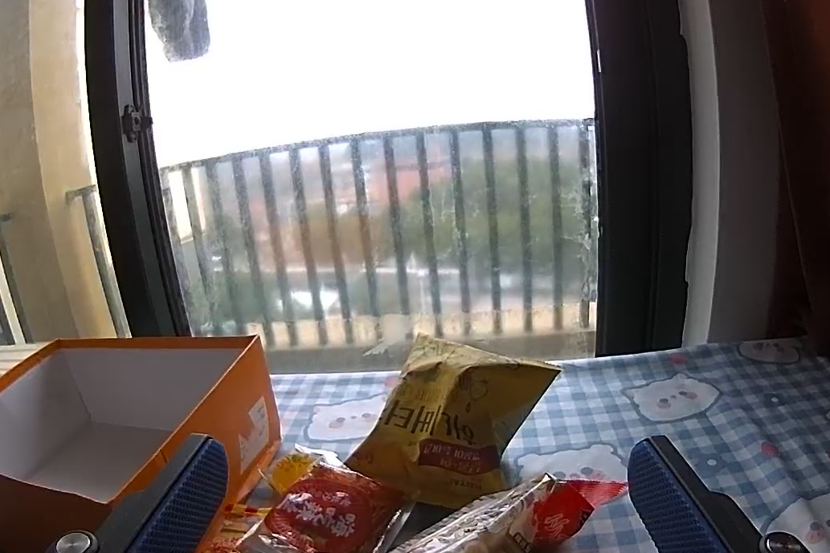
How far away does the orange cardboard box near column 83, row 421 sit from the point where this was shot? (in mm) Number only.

499

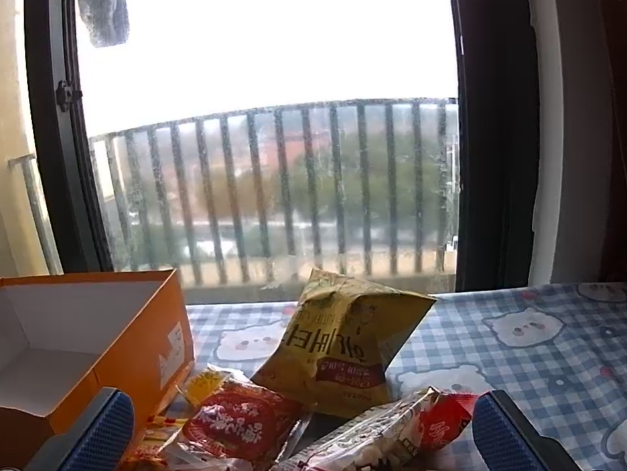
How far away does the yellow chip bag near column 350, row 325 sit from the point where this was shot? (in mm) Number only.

368

